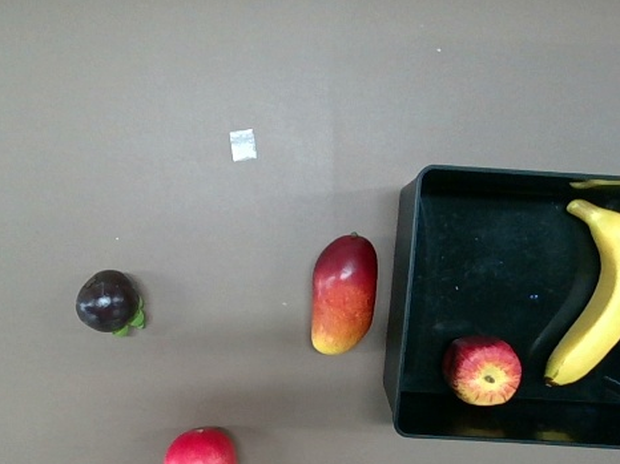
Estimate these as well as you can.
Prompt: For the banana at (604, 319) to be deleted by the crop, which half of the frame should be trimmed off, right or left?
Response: right

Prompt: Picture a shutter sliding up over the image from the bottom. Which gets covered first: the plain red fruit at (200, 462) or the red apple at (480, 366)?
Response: the plain red fruit

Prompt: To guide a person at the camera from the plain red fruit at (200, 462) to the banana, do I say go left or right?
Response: right

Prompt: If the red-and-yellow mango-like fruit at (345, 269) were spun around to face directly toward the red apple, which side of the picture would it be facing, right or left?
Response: right

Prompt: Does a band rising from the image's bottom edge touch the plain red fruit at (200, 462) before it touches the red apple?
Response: yes

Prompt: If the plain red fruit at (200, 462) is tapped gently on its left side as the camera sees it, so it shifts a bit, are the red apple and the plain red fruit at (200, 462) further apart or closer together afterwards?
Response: closer together

